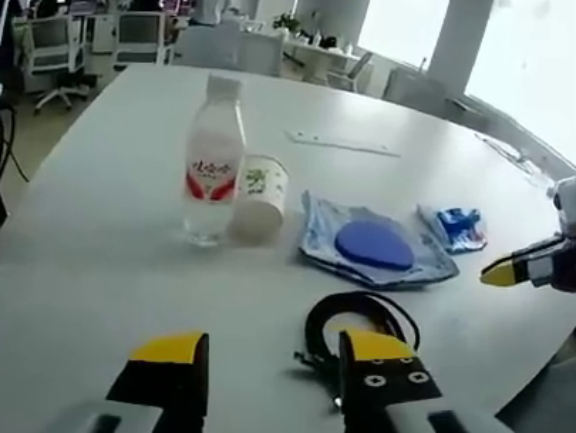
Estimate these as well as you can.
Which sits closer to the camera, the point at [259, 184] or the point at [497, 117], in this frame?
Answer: point at [259, 184]
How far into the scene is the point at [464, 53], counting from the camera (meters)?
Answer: 2.43
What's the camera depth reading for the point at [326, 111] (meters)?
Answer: 0.84
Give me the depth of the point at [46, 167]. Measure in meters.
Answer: 0.33
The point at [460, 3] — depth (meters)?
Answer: 2.29
